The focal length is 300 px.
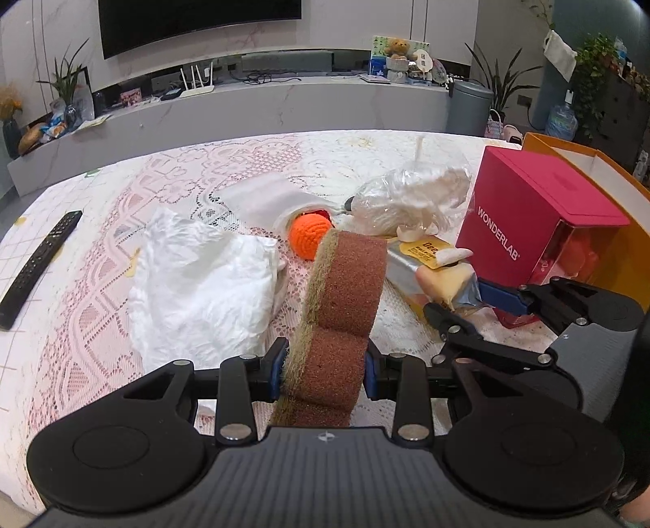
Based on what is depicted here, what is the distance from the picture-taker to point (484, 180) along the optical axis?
234 millimetres

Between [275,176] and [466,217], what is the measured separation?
23.9 centimetres

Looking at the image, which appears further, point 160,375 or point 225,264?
point 225,264

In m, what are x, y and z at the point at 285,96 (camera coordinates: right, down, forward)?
(-0.213, -0.936, 1.409)

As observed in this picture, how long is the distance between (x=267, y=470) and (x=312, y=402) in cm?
6.1

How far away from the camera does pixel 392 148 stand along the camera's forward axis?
47.5 cm

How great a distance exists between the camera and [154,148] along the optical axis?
144.1cm

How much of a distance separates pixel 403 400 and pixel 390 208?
0.18m

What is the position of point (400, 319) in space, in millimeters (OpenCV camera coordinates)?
(60, 37, 236)

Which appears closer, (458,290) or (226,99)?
(458,290)

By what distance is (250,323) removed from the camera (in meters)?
0.17

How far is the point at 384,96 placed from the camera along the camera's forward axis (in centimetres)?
147.4

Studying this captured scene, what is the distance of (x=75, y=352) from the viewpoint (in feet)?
0.64

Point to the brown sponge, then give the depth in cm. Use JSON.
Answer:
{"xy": [343, 320], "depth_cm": 12.0}

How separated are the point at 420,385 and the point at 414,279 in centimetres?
14.3

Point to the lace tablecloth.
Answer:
[101, 293]

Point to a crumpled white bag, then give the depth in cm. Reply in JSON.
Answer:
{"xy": [202, 284], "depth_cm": 18.6}

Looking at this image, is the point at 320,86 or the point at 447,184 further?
the point at 320,86

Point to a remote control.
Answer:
(39, 264)

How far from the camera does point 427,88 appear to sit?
145.8cm

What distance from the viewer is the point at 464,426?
6.1cm
